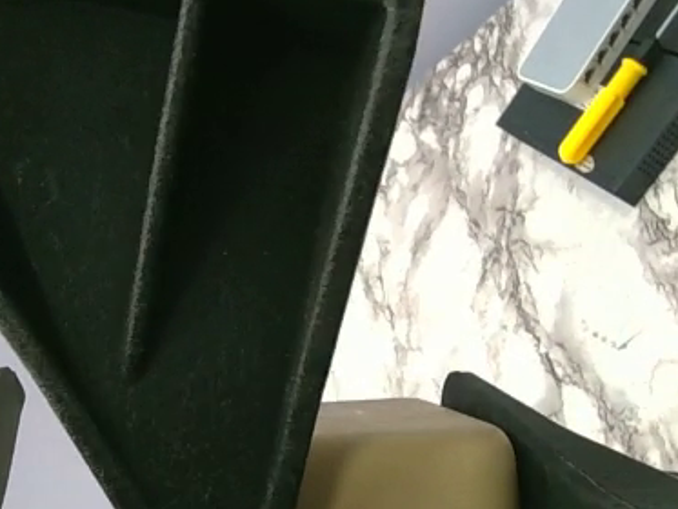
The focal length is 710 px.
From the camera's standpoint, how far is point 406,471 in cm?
9.7

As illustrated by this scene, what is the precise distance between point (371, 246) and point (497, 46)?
237 millimetres

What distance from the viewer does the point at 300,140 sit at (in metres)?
0.081

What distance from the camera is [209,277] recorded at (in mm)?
81

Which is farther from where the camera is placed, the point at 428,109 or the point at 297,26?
the point at 428,109

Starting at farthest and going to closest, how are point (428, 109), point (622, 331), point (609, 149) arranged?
point (428, 109)
point (609, 149)
point (622, 331)

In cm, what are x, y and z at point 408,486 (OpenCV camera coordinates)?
(0.9, 3.2, 9.7)

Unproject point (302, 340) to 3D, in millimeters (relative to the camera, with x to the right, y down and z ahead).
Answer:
(-4, 10, 83)

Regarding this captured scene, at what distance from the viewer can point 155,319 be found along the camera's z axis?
80 millimetres

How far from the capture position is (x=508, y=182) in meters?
0.658

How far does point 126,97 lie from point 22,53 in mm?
12

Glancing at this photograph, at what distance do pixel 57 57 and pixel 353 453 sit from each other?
0.062 meters

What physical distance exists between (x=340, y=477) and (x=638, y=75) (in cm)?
52.2

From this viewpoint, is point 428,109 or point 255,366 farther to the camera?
point 428,109

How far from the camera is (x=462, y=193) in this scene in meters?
0.701

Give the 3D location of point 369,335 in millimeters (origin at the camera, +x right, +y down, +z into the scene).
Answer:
(30, 84, 738)

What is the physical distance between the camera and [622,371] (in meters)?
0.504

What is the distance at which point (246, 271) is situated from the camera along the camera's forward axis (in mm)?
81

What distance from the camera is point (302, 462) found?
84 millimetres

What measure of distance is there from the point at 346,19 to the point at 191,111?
19 millimetres

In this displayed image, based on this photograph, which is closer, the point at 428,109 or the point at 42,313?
the point at 42,313

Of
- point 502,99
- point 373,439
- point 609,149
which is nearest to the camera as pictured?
point 373,439
